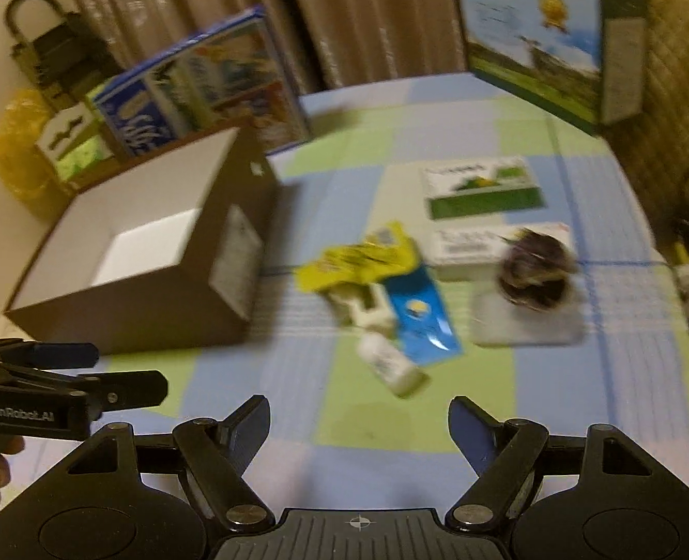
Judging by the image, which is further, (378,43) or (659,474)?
(378,43)

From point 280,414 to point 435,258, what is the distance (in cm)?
18.9

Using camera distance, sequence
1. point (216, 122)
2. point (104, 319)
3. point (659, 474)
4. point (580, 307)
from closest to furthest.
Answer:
point (659, 474), point (580, 307), point (104, 319), point (216, 122)

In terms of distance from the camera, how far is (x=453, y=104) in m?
0.55

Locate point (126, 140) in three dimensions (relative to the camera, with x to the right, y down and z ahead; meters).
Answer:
(-0.346, -0.226, 0.516)

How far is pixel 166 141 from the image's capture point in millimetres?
535

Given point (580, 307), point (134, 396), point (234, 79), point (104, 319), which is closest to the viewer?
point (134, 396)

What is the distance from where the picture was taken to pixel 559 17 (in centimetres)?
34.3

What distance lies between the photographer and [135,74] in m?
0.44

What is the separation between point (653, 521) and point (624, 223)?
0.38 meters

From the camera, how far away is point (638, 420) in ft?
0.69

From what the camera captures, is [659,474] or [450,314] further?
[450,314]

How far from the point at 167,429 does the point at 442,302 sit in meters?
0.28

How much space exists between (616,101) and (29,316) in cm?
79.7

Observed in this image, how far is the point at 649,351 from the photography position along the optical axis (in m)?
0.24

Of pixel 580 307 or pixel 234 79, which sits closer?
pixel 580 307

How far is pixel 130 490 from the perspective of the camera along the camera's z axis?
55mm

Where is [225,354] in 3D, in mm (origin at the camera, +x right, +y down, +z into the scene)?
(-118, 73, 365)

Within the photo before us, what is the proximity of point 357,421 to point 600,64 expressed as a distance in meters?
0.48

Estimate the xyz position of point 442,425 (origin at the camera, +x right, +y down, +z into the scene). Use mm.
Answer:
(71, 106, 261)

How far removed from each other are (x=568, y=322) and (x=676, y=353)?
0.344ft

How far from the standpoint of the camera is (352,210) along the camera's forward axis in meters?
0.45

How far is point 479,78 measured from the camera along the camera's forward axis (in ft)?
1.93
